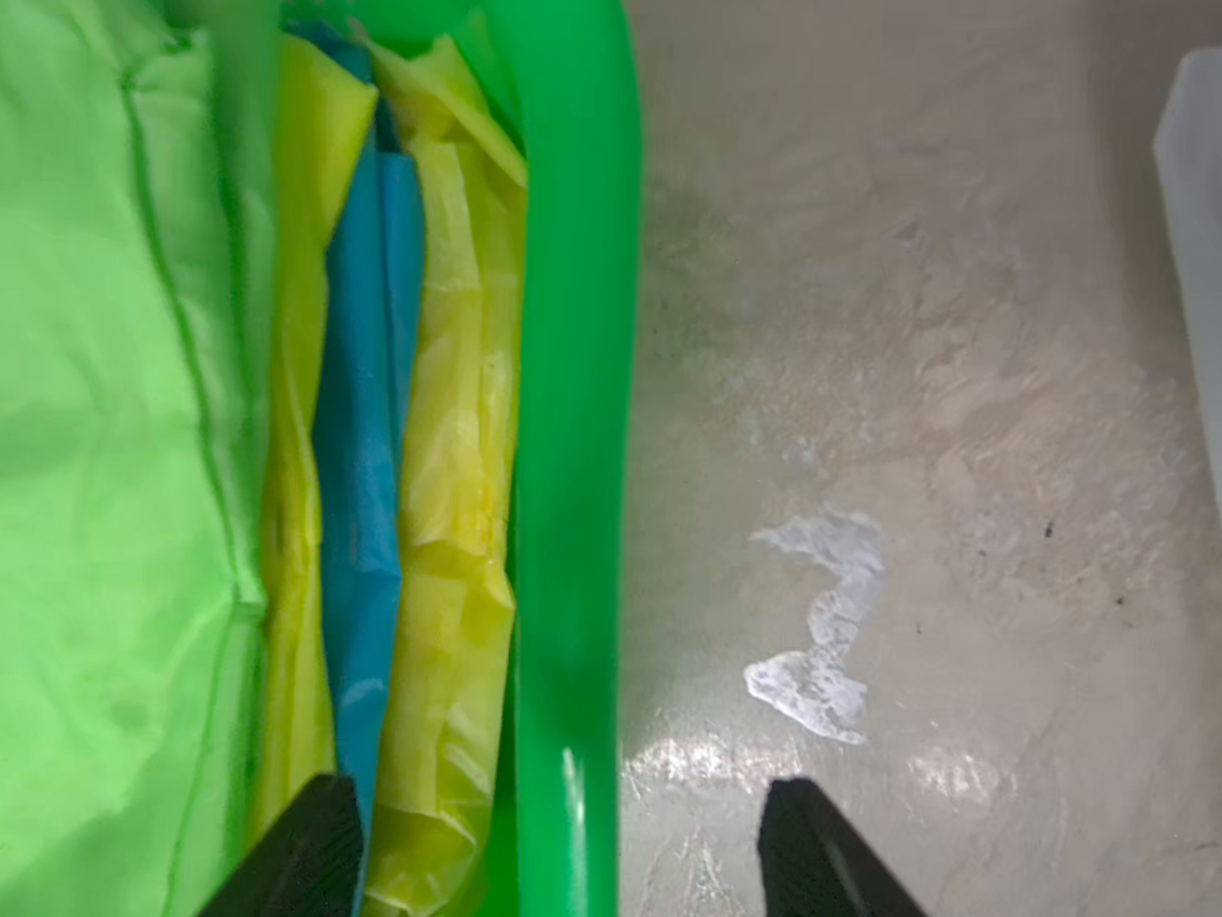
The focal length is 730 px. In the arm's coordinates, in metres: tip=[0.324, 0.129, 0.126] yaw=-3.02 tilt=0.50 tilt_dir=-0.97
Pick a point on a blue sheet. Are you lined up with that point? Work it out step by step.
Blue sheet: at (364, 399)
Going straight down, the gripper lands at: (590, 766)
Gap right in the picture: about -0.065 m
Gap up in the picture: about 0.052 m
Picture right, in the arm's axes = (cos(yaw), sin(yaw)) = (cos(-3.02), sin(-3.02)) = (-0.993, -0.121)
Picture up, in the arm's axes = (-sin(yaw), cos(yaw)) = (0.121, -0.993)
Move = gap right * picture right + gap up * picture up = -0.065 * (-0.993, -0.121) + 0.052 * (0.121, -0.993) = (0.071, -0.044) m
Target = tip + move = (0.324, 0.129) + (0.071, -0.044) = (0.395, 0.085) m
Distance to move = sqrt(0.071^2 + (-0.044)^2) = 0.084 m
Lined up (within 0.02 m)? 0.084 >= 0.02, so no
